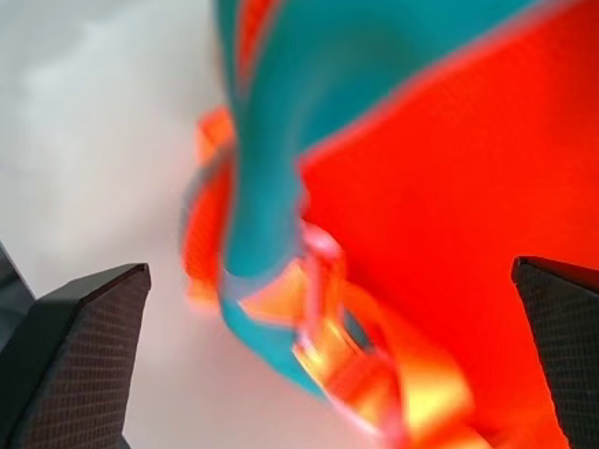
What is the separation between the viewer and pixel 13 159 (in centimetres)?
34.3

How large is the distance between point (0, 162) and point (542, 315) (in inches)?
13.54

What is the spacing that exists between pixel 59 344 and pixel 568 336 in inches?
2.99

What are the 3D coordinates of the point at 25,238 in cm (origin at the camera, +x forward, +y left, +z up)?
(31.0, 15.9, -0.8)

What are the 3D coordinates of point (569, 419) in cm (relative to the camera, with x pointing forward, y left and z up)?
(8.7, -4.4, -3.2)

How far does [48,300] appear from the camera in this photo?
3.01 inches

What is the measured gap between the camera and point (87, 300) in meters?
0.08

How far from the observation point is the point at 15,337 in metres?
0.07

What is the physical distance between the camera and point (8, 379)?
62 mm

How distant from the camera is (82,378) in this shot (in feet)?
0.24

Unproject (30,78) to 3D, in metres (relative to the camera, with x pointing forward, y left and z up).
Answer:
(0.379, 0.190, 0.103)

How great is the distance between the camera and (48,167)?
0.34 meters

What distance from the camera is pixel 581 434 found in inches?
3.26

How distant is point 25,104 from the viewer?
1.204ft
